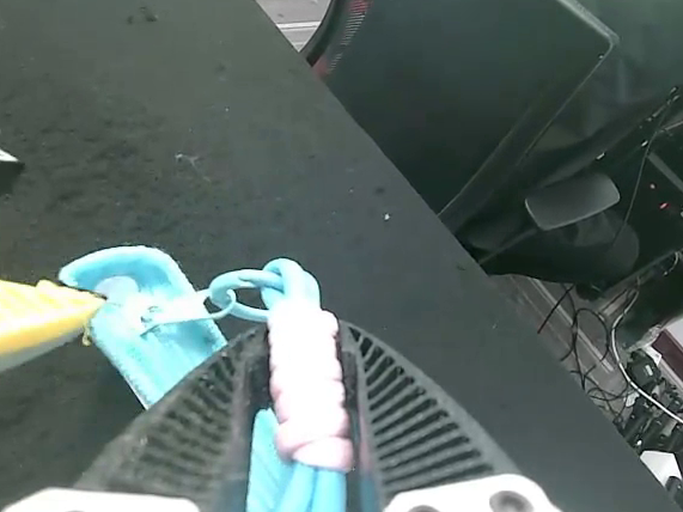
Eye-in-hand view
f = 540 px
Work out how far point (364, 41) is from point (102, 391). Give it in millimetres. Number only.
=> 597
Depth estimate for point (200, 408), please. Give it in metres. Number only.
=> 0.098
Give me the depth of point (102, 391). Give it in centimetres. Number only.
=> 32.7
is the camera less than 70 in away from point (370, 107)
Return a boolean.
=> True
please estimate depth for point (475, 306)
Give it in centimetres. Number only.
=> 48.4
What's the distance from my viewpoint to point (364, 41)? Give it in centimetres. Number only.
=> 75.2
